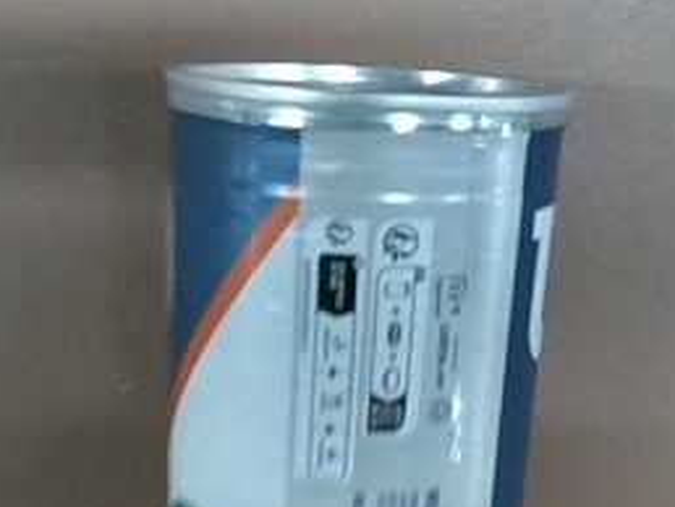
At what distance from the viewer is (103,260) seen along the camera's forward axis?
0.748ft

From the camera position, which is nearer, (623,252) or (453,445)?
(453,445)

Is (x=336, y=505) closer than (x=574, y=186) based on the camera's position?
Yes

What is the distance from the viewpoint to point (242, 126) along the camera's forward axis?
157mm

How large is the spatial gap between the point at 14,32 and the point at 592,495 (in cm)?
16.6

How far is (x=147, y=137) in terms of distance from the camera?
221mm

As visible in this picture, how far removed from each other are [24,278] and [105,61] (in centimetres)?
5.2

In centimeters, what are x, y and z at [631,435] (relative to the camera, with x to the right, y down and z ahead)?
(6.9, 4.2, 23.2)

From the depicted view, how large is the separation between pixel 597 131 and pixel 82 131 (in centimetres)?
11.0

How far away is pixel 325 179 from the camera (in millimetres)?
154

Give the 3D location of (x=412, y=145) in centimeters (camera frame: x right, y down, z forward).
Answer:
(1.1, -1.6, 15.4)

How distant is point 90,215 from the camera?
0.226 meters

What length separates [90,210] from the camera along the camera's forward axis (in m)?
0.226

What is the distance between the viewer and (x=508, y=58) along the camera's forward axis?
0.700 ft

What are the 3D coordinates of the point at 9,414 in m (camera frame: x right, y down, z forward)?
(-0.077, 0.038, 0.238)

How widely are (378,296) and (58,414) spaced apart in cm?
11.1

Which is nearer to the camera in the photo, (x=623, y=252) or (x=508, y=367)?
(x=508, y=367)

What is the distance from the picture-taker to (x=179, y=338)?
0.175 metres

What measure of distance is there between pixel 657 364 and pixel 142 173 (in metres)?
0.123

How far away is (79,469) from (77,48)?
98 millimetres

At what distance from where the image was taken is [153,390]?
0.235 meters
